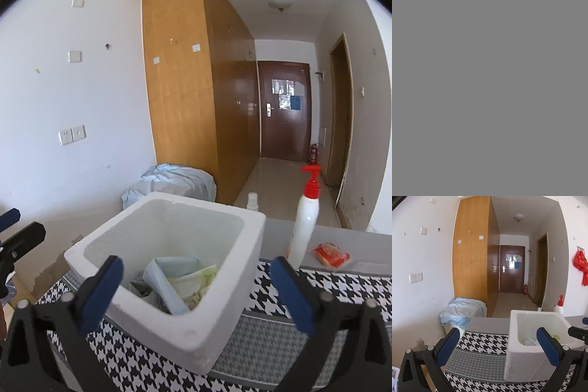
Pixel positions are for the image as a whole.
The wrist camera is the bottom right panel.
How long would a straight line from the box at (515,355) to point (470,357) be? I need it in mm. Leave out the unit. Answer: 223
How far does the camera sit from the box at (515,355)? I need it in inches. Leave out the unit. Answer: 5.1
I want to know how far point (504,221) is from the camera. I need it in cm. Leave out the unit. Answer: 213.6
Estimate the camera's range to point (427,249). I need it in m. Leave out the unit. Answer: 0.794
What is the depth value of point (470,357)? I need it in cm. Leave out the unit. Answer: 27.6
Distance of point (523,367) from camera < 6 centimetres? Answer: No
